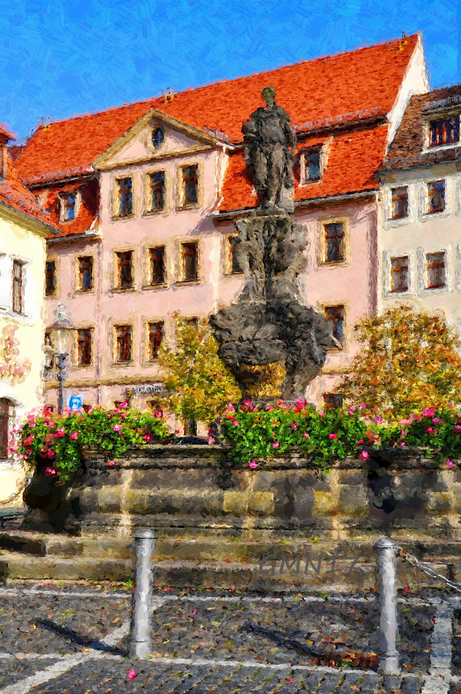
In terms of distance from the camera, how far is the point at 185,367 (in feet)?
102

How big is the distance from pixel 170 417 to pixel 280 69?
17.2 m

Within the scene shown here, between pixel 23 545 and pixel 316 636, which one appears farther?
pixel 23 545

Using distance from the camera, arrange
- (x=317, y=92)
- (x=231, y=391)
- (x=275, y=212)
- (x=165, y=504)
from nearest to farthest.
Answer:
1. (x=165, y=504)
2. (x=275, y=212)
3. (x=231, y=391)
4. (x=317, y=92)

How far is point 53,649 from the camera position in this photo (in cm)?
631

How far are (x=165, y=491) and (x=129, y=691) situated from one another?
14.7ft

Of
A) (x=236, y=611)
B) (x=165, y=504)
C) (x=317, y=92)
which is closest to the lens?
(x=236, y=611)

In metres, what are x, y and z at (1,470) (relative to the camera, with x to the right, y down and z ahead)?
(-6.56, 3.53, 24.42)

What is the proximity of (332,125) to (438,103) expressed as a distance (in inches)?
164

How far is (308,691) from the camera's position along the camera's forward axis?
204 inches

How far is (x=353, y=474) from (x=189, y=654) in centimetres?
352

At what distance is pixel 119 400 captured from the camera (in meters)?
35.4

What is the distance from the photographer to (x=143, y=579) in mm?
6184

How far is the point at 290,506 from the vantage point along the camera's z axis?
9148 mm

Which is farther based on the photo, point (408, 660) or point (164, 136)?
point (164, 136)

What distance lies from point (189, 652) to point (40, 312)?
74.8ft

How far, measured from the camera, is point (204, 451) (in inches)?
379

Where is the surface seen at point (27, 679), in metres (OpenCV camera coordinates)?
(-1.31, 2.15, 5.50)

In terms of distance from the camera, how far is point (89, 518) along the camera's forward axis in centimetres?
990

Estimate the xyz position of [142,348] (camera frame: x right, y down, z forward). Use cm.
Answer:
(-368, 7, 3562)

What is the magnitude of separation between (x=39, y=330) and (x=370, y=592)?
2108 cm

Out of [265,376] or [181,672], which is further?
[265,376]

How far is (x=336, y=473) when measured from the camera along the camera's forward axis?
9.16 metres
